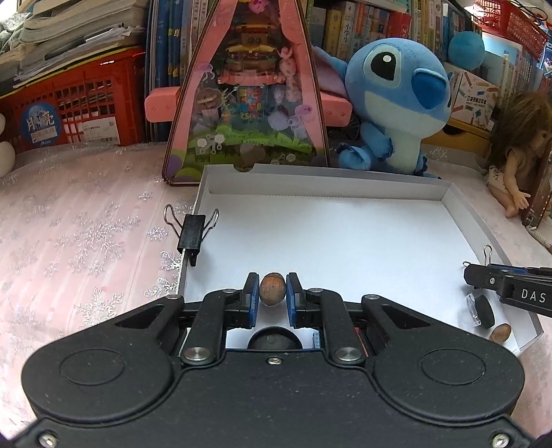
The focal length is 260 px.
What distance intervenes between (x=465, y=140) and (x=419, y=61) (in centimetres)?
26.4

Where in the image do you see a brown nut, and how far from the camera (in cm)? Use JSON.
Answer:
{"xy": [273, 288], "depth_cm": 15.1}

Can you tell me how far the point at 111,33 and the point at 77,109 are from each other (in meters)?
0.13

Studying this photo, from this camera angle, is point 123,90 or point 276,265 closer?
point 276,265

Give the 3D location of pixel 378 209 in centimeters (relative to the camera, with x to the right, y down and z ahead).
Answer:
(11.3, -0.9, 26.4)

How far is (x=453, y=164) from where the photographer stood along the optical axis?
1.172 feet

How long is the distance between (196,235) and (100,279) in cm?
9.1

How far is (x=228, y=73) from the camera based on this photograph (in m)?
0.21

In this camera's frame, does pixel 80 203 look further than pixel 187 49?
No

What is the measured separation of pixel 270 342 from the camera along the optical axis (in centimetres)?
14.6

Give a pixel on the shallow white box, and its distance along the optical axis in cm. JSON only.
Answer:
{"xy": [345, 193], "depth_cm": 26.9}

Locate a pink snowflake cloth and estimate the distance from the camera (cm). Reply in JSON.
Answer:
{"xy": [86, 234], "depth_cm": 19.3}

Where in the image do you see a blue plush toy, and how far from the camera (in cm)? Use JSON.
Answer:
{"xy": [397, 103], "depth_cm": 22.7}

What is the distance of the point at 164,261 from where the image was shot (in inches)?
7.40

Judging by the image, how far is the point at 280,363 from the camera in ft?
0.19

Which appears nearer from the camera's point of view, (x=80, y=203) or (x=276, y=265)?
(x=276, y=265)

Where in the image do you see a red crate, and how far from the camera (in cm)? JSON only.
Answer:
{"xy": [69, 107], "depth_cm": 25.4}

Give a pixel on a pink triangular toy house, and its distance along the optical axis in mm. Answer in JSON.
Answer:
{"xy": [248, 97], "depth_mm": 230}

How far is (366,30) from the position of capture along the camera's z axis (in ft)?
0.93

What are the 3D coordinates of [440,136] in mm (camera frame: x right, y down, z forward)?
(286, -140, 361)

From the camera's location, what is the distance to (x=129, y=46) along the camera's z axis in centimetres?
22.3

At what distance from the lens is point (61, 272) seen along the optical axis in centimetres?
15.9
